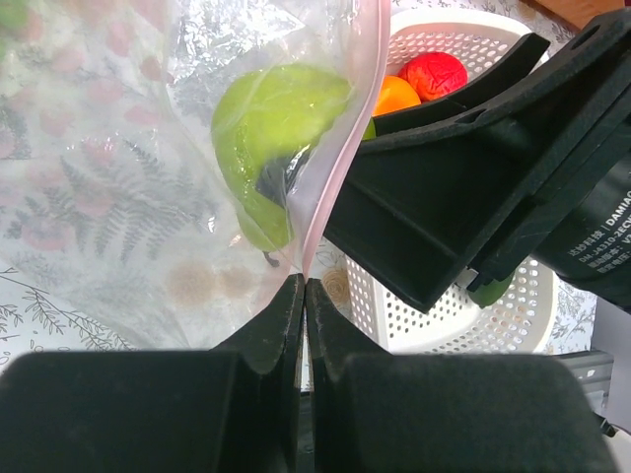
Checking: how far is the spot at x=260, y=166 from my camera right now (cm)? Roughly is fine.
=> 15 cm from the camera.
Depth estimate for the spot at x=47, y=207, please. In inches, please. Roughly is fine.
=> 11 in.
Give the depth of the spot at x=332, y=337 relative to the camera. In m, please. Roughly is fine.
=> About 0.09 m from the camera.
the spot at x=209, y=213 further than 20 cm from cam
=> yes
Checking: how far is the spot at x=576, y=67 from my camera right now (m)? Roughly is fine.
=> Somewhere near 0.10 m.
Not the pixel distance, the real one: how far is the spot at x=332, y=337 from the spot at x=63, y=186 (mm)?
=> Best guess: 285 mm.
